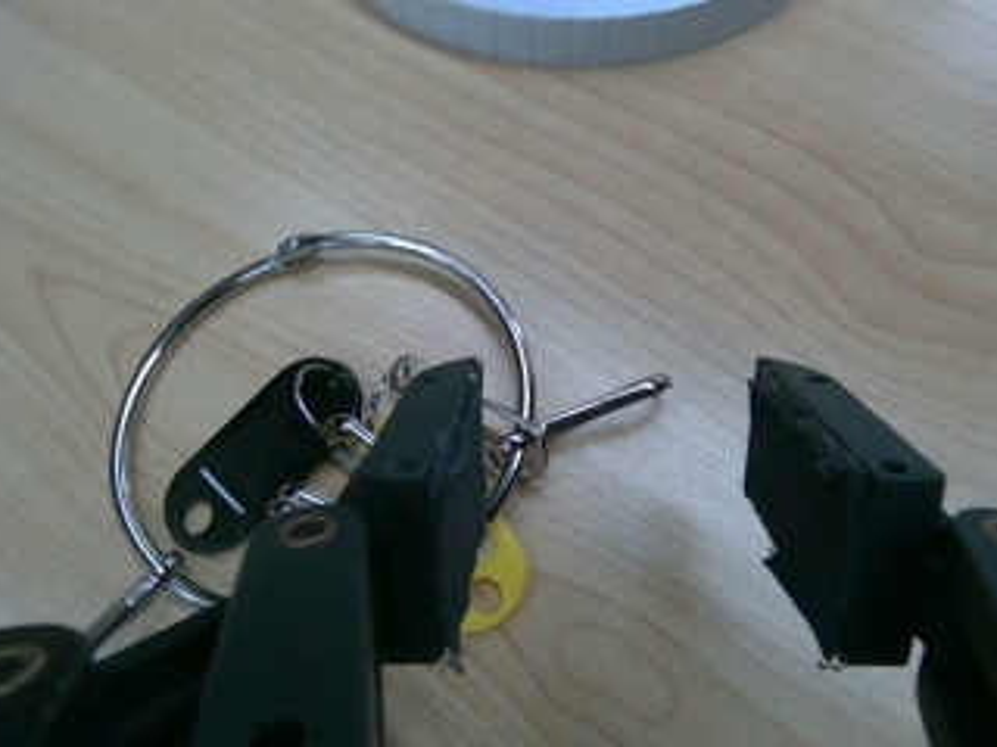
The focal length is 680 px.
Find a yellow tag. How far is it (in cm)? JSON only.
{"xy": [500, 583], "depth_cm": 13.0}
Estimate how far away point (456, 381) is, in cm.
9.5
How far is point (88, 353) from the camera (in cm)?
15.2
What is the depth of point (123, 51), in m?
0.187
